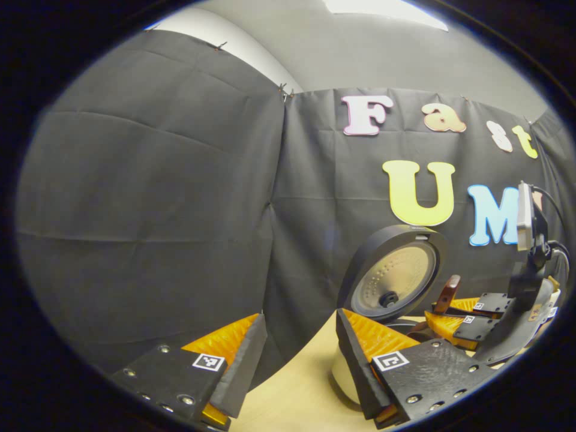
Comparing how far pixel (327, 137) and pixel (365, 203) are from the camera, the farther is pixel (327, 137).
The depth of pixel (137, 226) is 17.4 inches.
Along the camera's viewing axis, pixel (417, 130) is 28.0 inches out.
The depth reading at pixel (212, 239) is 25.8 inches.
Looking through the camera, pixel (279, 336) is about 34.0 inches away.
